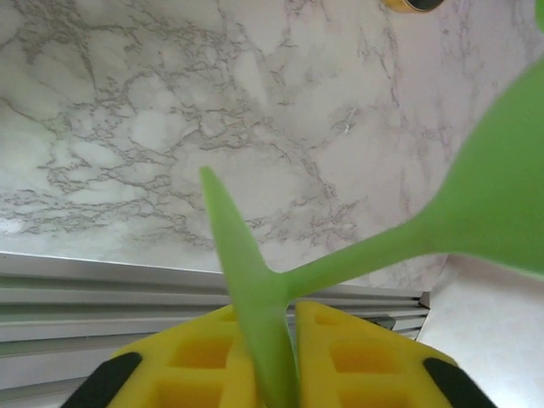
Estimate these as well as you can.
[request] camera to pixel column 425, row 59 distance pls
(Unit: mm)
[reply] Close to 389 millimeters.
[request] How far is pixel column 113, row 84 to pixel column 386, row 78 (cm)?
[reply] My estimate is 26.0 centimeters.
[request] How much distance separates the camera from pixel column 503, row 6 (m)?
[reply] Depth: 0.484 meters.
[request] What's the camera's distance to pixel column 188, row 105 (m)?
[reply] Pixel column 188, row 105 sits about 0.215 meters away.
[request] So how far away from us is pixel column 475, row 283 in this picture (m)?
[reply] Maybe 0.741 meters.
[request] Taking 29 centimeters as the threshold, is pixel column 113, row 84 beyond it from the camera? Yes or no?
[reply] No.
